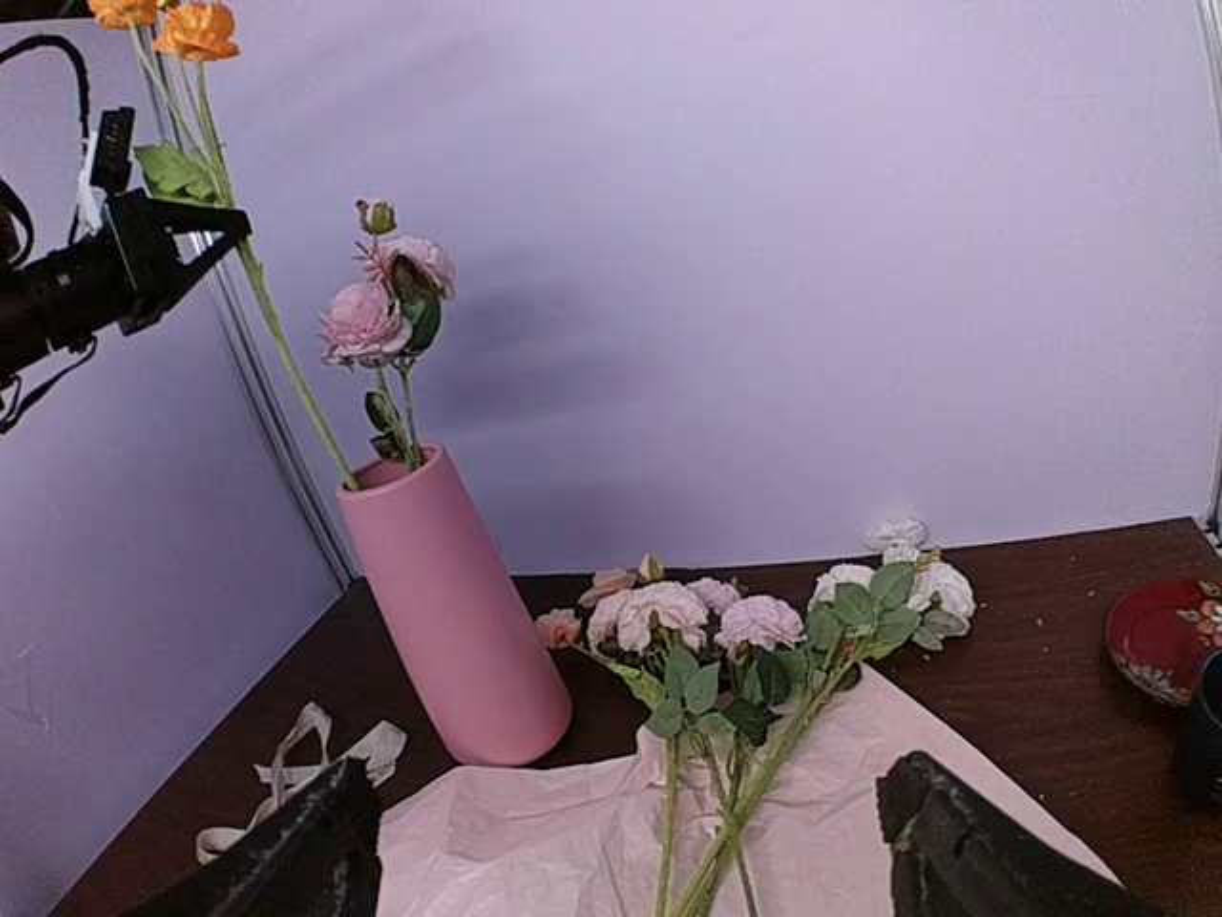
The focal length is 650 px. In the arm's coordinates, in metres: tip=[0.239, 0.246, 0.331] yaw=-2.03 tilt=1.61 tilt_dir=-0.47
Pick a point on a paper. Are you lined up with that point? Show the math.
Paper: pixel (489, 841)
Going straight down, the gripper lands: below the picture
Gap right in the picture ≈ -0.182 m
Gap up in the picture ≈ 0.205 m
Picture right, in the arm's axes = (cos(yaw), sin(yaw)) = (cos(-2.03), sin(-2.03)) = (-0.443, -0.896)
Picture up, in the arm's axes = (-sin(yaw), cos(yaw)) = (0.896, -0.443)
Move = gap right · picture right + gap up · picture up = -0.182 · (-0.443, -0.896) + 0.205 · (0.896, -0.443) = (0.264, 0.072) m
Target = tip + move = (0.239, 0.246) + (0.264, 0.072) = (0.503, 0.318) m
Distance to move = √(0.264² + 0.072²) = 0.274 m
Lined up (within 0.02 m)? 0.274 ≥ 0.02, so no
